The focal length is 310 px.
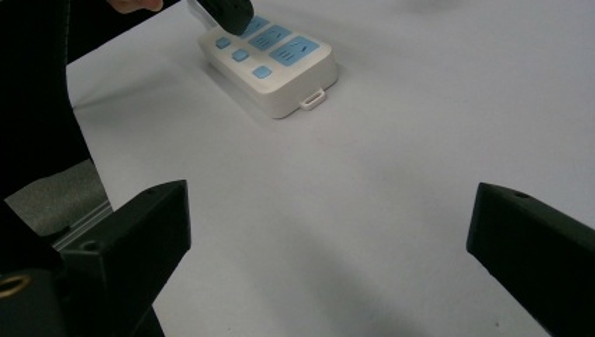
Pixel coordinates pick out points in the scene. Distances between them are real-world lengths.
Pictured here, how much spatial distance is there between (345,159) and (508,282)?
13.0 centimetres

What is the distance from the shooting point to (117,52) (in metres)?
0.448

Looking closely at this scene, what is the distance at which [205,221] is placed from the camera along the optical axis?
206 mm

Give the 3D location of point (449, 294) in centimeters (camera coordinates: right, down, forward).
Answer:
(7.0, 5.7, 13.8)

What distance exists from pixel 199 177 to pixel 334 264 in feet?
0.415

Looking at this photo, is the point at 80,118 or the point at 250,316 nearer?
the point at 250,316

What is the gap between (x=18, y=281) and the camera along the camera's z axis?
5.5cm

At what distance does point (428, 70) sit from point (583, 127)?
9.9 cm

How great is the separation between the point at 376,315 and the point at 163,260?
10.5 cm

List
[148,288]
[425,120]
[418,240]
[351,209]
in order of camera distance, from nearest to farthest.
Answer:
[148,288], [418,240], [351,209], [425,120]

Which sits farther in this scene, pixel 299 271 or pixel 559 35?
pixel 559 35

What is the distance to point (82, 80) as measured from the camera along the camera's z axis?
1.395 feet

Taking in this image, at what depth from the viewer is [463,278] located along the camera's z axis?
0.140 meters

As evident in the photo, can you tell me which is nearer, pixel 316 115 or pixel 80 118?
pixel 316 115

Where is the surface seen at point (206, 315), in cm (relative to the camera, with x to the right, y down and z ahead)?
(-4.9, 8.0, 16.7)

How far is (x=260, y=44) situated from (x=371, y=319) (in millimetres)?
234

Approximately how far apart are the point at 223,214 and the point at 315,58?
134 millimetres

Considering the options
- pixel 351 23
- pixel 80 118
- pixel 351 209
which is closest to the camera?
pixel 351 209

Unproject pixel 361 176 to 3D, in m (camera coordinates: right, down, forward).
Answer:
(0.041, 0.004, 0.190)

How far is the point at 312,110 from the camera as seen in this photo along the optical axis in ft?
0.793

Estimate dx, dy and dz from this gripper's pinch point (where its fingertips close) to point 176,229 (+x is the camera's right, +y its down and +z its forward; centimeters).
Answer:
(-4.3, 0.9, -2.6)

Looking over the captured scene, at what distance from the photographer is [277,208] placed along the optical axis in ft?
0.639

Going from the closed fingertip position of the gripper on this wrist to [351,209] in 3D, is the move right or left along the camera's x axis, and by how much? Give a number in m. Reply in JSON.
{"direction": "right", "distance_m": 0.023}

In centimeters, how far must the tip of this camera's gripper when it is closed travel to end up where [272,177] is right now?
10.2

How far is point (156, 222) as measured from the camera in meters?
0.077

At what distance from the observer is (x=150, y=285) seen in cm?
7.5

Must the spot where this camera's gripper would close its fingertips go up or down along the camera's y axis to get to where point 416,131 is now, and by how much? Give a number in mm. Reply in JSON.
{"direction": "up", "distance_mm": 33}
